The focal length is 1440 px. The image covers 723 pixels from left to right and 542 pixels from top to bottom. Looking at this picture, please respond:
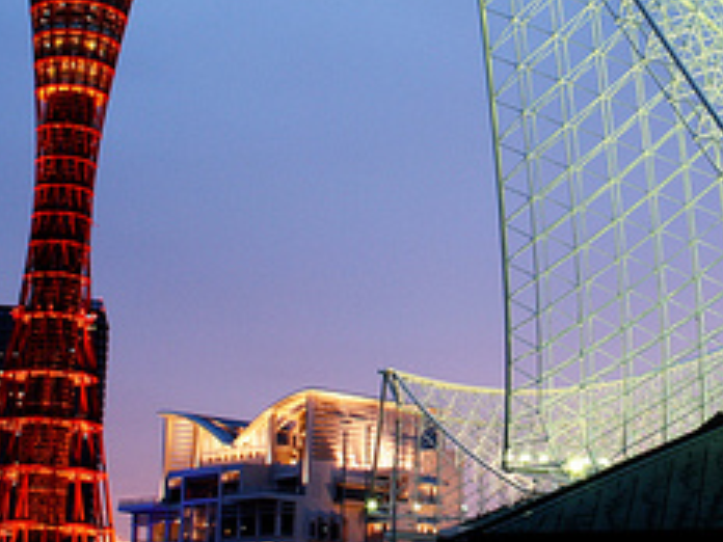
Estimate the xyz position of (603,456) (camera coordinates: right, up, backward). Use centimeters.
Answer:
(1136, -877, -6762)

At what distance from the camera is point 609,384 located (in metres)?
60.4

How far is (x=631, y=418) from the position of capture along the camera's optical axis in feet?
231

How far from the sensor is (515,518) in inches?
2042

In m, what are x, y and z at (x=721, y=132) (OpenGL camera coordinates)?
(12.98, 4.99, -50.82)

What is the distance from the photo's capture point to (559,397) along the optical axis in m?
65.0

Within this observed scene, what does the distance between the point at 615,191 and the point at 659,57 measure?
22.2 feet

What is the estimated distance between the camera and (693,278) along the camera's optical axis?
181 feet

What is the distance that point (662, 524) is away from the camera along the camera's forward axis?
4773 centimetres

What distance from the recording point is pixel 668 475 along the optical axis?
52.4m

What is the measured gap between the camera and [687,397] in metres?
76.5

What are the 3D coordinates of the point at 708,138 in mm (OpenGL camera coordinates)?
(12731, 4847, -51727)

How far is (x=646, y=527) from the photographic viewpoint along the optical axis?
4786 cm
